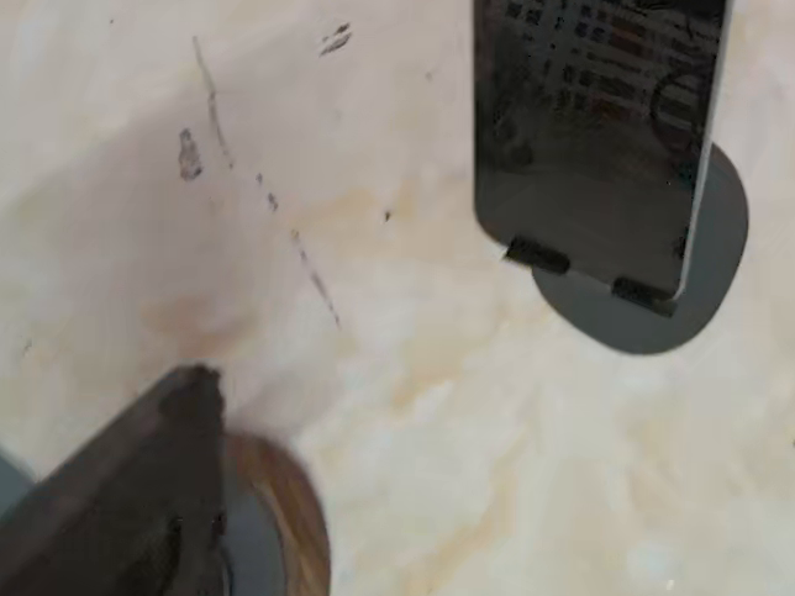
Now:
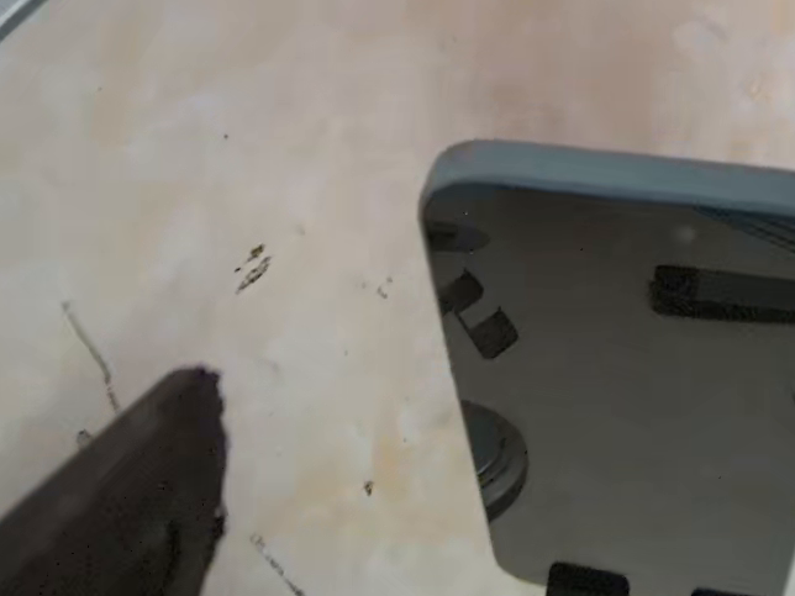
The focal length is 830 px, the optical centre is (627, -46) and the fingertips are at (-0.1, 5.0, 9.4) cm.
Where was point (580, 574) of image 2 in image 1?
[535, 247]
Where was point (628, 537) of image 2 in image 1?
[580, 233]
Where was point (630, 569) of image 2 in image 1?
[574, 253]
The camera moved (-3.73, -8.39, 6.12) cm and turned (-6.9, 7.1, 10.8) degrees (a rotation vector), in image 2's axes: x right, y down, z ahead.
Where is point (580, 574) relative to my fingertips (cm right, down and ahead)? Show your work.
Match in image 1: (535, 247)
Lens distortion: small
Without the rotation = (535, 247) rotated by (6.9, -7.1, -10.8) degrees = (481, 164)
Parallax in y = 164 - 574 = -410 px
Pixels from centre = 164 - (-46) = 210 px
Depth = (focal length · move down - pixels from centre · move ahead) / parallax = (830 · (-8.39) - 210 · 6.12) / (-410) = (-6963.7 - 1285.2) / (-410) = -8248.9 / (-410) = 20.1 cm
Right of the camera ≈ -1.2 cm
Down from the camera ≈ 14.1 cm
From the fingertips = (right, down, depth) - fingertips = (-1.2, 14.1, 20.1) - (-0.1, 5.0, 9.4) = (-1.1, 9.1, 10.7) cm
Between the fingers? no
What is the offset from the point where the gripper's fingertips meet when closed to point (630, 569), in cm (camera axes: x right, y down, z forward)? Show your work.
Match in image 1: (574, 253)
Lens distortion: small
Without the rotation = (574, 253) rotated by (6.9, -7.1, -10.8) degrees = (520, 161)
Parallax in y = 161 - 569 = -408 px
Pixels from centre = 161 - (-46) = 207 px
Depth = (focal length · move down - pixels from centre · move ahead) / parallax = (830 · (-8.39) - 207 · 6.12) / (-408) = (-6963.7 - 1266.84) / (-408) = -8230.54 / (-408) = 20.2 cm
Right of the camera ≈ 0.0 cm
Down from the camera ≈ 14.1 cm
From the fingertips = (right, down, depth) - fingertips = (0.0, 14.1, 20.2) - (-0.1, 5.0, 9.4) = (0.1, 9.1, 10.8) cm
Between the fingers? no
